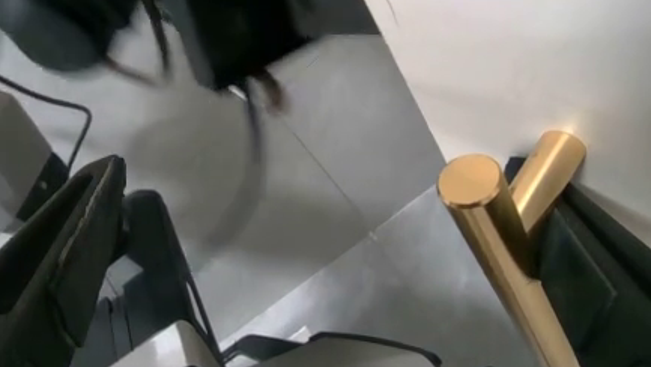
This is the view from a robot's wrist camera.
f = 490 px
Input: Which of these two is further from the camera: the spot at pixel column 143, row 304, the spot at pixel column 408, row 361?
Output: The spot at pixel column 408, row 361
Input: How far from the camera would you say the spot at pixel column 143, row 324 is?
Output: 53.7 centimeters
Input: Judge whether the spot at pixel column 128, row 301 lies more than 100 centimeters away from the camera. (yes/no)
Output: No
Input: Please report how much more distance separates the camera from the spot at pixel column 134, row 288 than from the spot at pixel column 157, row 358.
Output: 12.0 centimeters
